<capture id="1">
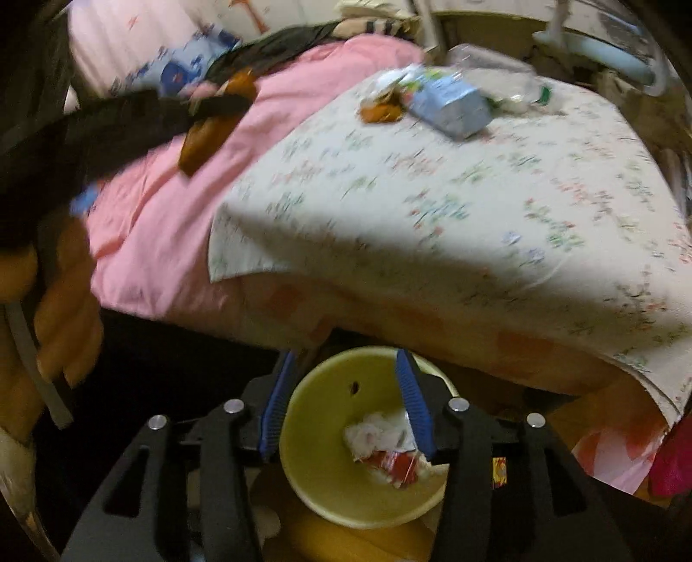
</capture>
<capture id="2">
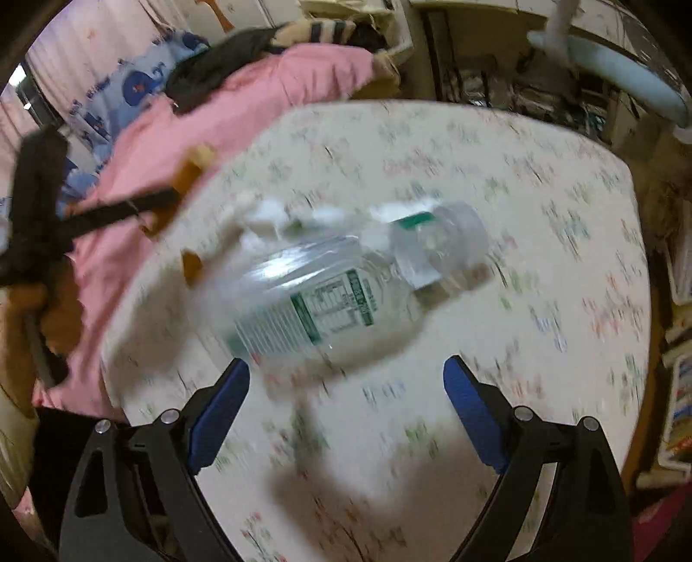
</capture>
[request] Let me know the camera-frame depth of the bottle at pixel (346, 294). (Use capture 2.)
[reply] Depth: 127 millimeters.
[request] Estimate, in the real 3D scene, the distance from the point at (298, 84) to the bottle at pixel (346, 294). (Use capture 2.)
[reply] I'd say 522 millimeters.
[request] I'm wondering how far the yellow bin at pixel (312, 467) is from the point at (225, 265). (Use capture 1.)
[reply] My estimate is 287 millimeters.
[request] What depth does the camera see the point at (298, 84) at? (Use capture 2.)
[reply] 417 millimeters from the camera.
